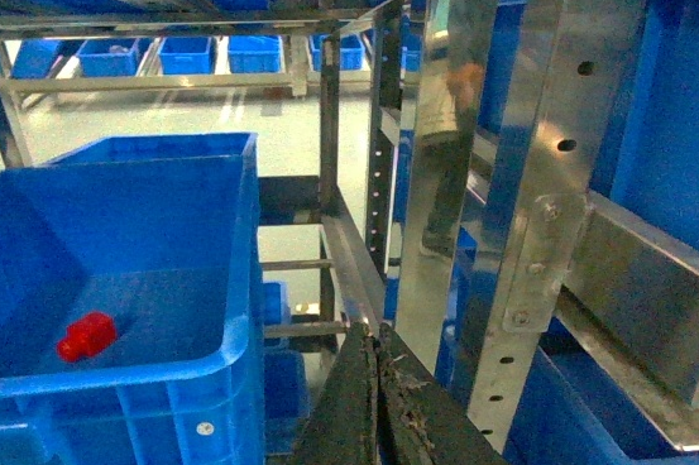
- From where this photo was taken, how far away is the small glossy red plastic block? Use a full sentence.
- Relative to the camera, the small glossy red plastic block sits at a depth of 54.8 cm.
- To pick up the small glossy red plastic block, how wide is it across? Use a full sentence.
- Width-wise, the small glossy red plastic block comes in at 4.2 cm.
